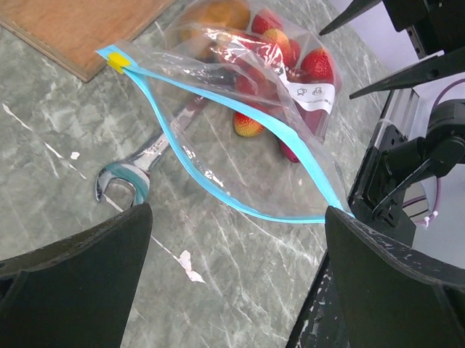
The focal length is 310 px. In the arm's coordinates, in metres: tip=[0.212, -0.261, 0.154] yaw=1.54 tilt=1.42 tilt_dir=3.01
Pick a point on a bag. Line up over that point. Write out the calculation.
Bag: pixel (290, 195)
Where the gripper would land: (151, 268)
Error right in the image ~ 0.148 m
Error up in the image ~ 0.104 m
Image right, in the arm's axes = (cos(yaw), sin(yaw)) = (cos(1.54), sin(1.54)) = (0.031, 1.000)
Image up, in the arm's axes = (-sin(yaw), cos(yaw)) = (-1.000, 0.031)
Move = error right * image right + error up * image up = 0.148 * (0.031, 1.000) + 0.104 * (-1.000, 0.031) = (-0.099, 0.151) m
Goal = tip + move = (0.212, -0.261) + (-0.099, 0.151) = (0.113, -0.110) m
Length of the move = sqrt((-0.099)**2 + 0.151**2) = 0.181 m
Lined up before the move (within 0.02 m)? 0.181 >= 0.02, so no
